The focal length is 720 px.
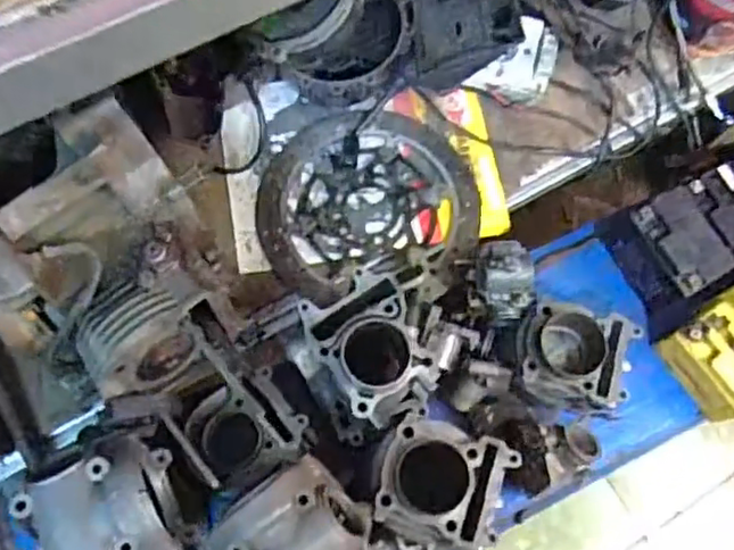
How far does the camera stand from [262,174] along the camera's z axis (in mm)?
832

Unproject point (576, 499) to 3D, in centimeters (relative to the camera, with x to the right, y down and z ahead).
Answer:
(36.2, 38.9, 124.1)

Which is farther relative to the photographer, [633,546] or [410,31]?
[633,546]

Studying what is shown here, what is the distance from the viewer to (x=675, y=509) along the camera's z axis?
125.3cm

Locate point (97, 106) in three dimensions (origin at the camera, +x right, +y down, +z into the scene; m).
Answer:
(-0.224, -0.140, 0.596)

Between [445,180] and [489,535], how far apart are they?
0.396m

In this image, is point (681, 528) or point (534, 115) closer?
point (534, 115)

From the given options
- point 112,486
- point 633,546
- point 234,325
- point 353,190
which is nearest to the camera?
point 112,486

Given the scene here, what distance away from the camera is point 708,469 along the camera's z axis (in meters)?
1.256

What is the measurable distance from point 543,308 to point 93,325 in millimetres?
462

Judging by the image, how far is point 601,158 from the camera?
2.908 ft

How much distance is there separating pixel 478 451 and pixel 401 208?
0.297 metres

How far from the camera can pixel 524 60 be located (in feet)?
2.725

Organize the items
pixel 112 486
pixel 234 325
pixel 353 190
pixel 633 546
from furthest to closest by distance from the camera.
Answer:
pixel 633 546, pixel 353 190, pixel 234 325, pixel 112 486

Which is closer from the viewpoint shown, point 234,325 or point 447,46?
point 234,325

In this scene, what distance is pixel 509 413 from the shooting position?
807 millimetres

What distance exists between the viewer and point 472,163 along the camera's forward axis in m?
0.845

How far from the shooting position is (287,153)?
83.9 centimetres

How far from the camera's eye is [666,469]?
1.261m

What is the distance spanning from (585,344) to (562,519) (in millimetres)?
573

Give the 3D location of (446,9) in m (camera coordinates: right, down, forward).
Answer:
(0.090, -0.302, 0.815)

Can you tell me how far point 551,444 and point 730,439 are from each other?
716mm

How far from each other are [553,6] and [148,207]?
0.571 metres
